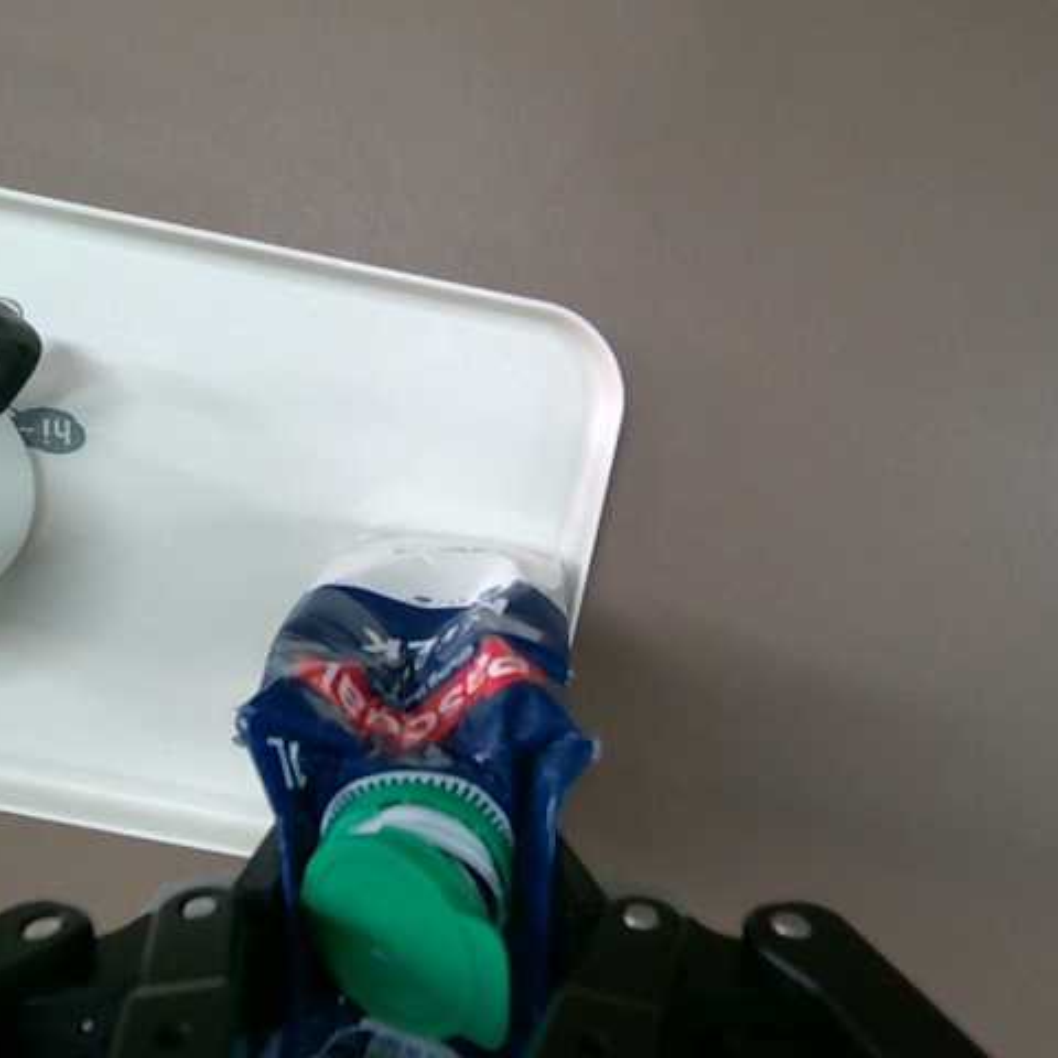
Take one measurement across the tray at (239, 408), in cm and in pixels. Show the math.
Real span ≈ 22.7 cm
Opposite edges: (91, 824), (209, 234)
Apparent span = √((209 - 91)² + (824 - 234)²) = 602 px
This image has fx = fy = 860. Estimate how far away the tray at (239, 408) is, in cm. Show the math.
Distance = focal length × real span / apparent span = 860 × 22.7 / 602 = 32.4 cm
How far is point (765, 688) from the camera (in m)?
0.33
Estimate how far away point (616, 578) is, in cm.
32.2
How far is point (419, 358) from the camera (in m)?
0.31
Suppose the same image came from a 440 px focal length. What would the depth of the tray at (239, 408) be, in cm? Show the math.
Distance = focal length × real span / apparent span = 440 × 22.7 / 602 = 16.6 cm
